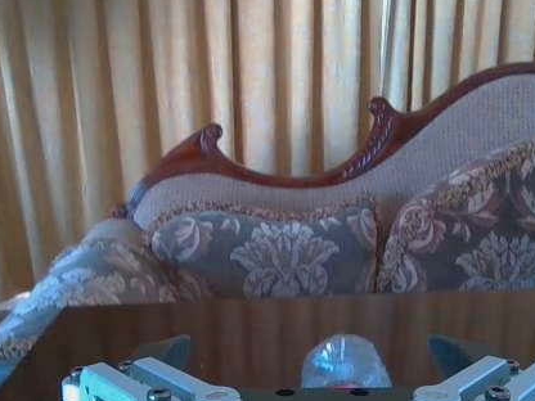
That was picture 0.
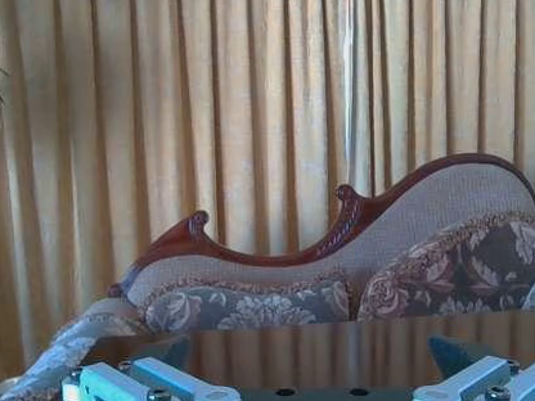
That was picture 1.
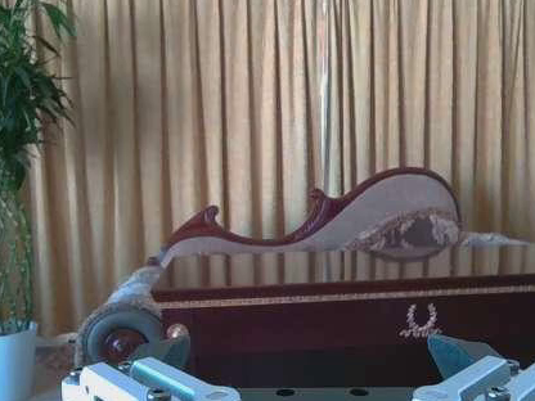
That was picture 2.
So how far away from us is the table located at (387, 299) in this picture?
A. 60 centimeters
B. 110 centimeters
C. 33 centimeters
B.
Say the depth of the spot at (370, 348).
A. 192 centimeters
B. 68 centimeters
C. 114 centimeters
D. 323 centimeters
C.
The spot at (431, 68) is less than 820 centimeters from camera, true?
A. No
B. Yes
B.
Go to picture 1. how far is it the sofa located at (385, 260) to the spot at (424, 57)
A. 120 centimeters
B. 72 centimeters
A.
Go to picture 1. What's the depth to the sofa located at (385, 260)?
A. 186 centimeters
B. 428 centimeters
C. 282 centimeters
A.
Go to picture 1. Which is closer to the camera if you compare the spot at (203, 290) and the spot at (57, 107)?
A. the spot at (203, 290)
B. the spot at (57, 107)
A.
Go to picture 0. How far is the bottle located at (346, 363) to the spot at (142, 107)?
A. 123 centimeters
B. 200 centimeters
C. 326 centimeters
B.
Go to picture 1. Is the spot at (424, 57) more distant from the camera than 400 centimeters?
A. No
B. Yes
A.
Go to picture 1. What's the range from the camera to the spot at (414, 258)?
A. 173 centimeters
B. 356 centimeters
A.
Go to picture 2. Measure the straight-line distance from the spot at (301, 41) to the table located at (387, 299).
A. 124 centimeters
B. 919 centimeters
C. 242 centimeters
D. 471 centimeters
C.
